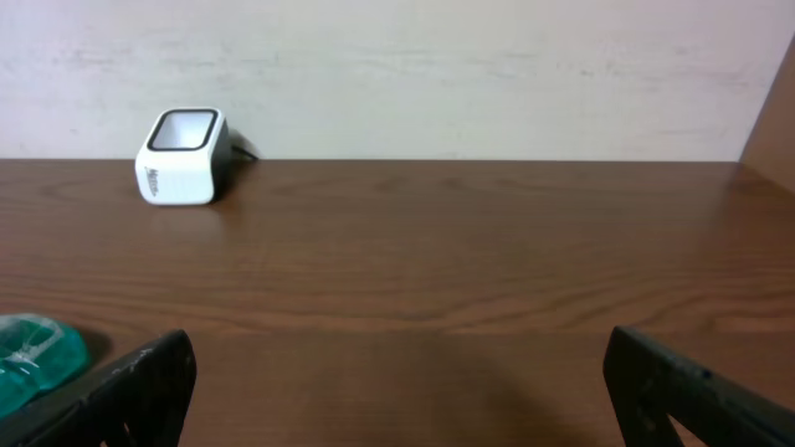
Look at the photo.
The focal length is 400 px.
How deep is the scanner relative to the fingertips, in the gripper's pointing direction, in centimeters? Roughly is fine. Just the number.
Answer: 37
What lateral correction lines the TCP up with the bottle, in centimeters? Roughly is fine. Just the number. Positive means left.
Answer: +22
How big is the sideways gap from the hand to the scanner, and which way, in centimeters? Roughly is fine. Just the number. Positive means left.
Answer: +24
